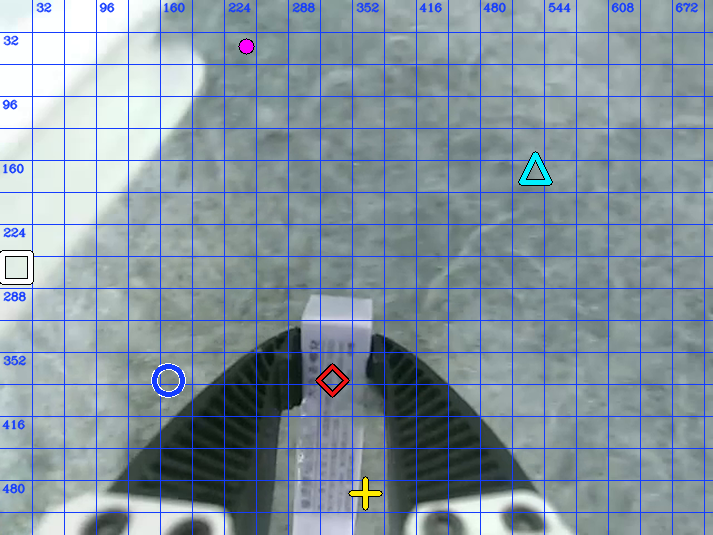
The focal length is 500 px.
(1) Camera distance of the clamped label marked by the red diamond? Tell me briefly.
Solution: 12.8 centimetres from the camera.
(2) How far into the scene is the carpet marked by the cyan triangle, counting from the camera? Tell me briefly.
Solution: About 17.0 centimetres from the camera.
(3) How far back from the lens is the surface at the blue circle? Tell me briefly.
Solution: Close to 17.8 centimetres.
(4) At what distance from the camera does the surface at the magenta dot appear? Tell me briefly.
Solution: Roughly 17.1 centimetres.
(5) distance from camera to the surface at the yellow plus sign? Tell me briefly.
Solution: 17.8 centimetres.
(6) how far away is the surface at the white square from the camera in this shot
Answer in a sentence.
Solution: Its depth is about 17.8 centimetres.
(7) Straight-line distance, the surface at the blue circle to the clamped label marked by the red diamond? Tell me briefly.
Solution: Around 7.9 centimetres, point to point.
